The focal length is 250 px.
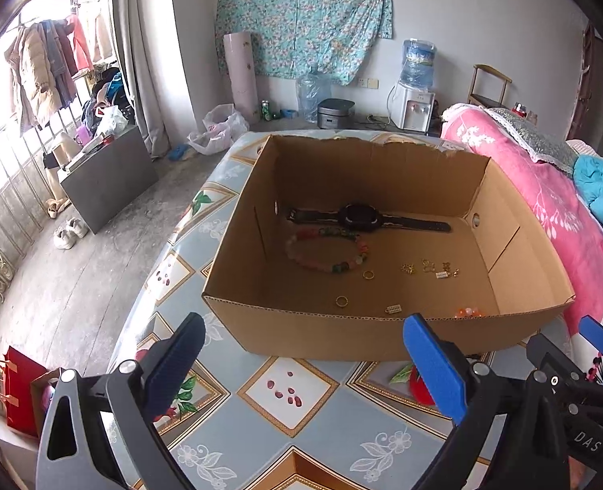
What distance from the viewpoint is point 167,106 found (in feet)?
4.27

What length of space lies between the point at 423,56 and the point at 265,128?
4.228 feet

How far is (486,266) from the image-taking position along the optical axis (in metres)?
0.26

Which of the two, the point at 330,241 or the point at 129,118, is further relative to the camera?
the point at 129,118

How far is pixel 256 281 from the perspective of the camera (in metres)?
0.24

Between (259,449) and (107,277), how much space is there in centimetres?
109.4

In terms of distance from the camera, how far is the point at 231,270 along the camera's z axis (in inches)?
6.83

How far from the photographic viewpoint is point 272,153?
10.53 inches

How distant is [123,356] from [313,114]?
1848 mm

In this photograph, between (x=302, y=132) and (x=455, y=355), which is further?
(x=302, y=132)

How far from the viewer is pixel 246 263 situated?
0.21 meters

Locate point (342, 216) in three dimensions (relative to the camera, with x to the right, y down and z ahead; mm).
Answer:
(52, -36, 310)

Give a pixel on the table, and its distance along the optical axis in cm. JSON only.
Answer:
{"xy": [321, 432], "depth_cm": 16.4}

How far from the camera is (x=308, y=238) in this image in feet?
0.99

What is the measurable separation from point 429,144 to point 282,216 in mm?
410

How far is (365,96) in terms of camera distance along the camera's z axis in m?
1.68

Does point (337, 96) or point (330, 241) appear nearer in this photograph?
point (330, 241)

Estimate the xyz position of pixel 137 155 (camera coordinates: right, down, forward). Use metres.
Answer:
(-0.922, -0.508, 1.093)
